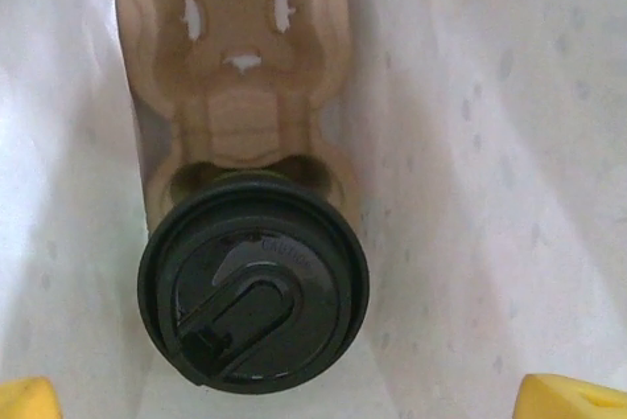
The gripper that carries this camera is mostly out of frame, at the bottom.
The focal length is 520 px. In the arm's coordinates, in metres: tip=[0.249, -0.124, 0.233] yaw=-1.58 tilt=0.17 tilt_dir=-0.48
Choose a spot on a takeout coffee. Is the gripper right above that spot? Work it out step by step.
Takeout coffee: at (252, 287)
Where the gripper would land: (264, 231)
Gap right in the picture ≈ -0.005 m
Gap up in the picture ≈ -0.020 m
Picture right, in the arm's axes = (cos(yaw), sin(yaw)) = (cos(-1.58), sin(-1.58)) = (-0.009, -1.000)
Picture up, in the arm's axes = (-sin(yaw), cos(yaw)) = (1.000, -0.009)
Move = gap right × picture right + gap up × picture up = -0.005 × (-0.009, -1.000) + (-0.020) × (1.000, -0.009) = (-0.020, 0.005) m
Target = tip + move = (0.249, -0.124) + (-0.020, 0.005) = (0.229, -0.119) m
Distance to move = √((-0.020)² + 0.005²) = 0.021 m
Lined up (within 0.02 m)? 0.021 ≥ 0.02, so no
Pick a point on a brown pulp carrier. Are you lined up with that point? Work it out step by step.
Brown pulp carrier: at (234, 12)
Where the gripper would land: (264, 231)
Gap right in the picture ≈ -0.009 m
Gap up in the picture ≈ 0.081 m
Picture right, in the arm's axes = (cos(yaw), sin(yaw)) = (cos(-1.58), sin(-1.58)) = (-0.009, -1.000)
Picture up, in the arm's axes = (-sin(yaw), cos(yaw)) = (1.000, -0.009)
Move = gap right × picture right + gap up × picture up = -0.009 × (-0.009, -1.000) + 0.081 × (1.000, -0.009) = (0.081, 0.008) m
Target = tip + move = (0.249, -0.124) + (0.081, 0.008) = (0.330, -0.116) m
Distance to move = √(0.081² + 0.008²) = 0.081 m
Lined up (within 0.02 m)? 0.081 ≥ 0.02, so no
